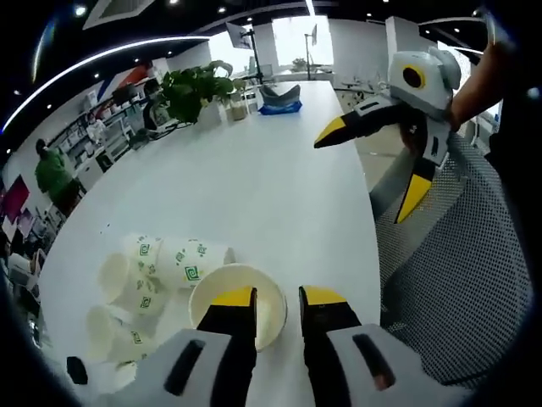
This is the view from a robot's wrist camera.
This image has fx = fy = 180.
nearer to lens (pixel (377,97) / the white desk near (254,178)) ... pixel (377,97)
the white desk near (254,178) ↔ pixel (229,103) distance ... 19 inches
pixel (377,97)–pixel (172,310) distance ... 16 inches
